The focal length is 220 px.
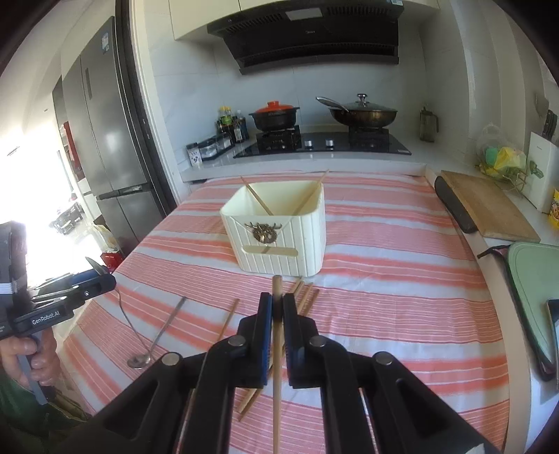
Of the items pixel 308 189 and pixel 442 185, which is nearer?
pixel 308 189

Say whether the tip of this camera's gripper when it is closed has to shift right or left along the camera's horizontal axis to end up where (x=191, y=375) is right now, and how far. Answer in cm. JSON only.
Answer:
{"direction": "left", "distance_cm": 3.2}

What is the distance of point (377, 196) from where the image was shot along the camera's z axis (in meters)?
0.55

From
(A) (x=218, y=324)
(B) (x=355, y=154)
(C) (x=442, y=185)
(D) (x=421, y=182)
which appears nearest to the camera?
(A) (x=218, y=324)

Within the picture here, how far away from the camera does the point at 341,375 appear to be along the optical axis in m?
0.06

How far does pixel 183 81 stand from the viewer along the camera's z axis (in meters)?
0.79

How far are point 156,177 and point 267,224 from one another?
83.5 centimetres

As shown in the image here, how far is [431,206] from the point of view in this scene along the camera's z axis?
1.535 feet

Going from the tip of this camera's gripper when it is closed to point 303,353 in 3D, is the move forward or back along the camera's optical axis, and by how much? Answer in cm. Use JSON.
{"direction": "back", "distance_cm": 5.6}

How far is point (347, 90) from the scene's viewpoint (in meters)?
0.94

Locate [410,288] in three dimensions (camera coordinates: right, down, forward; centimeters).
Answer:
(22.4, 7.8, 30.1)

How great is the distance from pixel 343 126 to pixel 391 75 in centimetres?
45.0

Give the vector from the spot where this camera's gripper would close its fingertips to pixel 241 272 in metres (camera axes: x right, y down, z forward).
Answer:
(-0.066, 0.023, 0.277)

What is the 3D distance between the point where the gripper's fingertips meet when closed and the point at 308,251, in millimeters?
212

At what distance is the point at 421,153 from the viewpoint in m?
0.67

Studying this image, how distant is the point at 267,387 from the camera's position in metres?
0.23

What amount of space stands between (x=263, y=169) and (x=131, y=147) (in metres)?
0.70

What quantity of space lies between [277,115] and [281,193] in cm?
66.2

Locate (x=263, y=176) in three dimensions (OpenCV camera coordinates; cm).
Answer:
(-4.6, -24.3, 77.7)

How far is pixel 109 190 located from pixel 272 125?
1129 mm

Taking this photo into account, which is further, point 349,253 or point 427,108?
point 427,108

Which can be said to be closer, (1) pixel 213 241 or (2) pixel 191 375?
(2) pixel 191 375

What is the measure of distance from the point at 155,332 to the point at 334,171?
71.3 centimetres

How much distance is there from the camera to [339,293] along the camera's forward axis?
329 millimetres

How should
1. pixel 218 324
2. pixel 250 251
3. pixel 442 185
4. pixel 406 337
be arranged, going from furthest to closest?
pixel 442 185, pixel 250 251, pixel 218 324, pixel 406 337

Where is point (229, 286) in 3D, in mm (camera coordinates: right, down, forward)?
(-83, 82, 378)

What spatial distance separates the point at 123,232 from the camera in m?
1.33
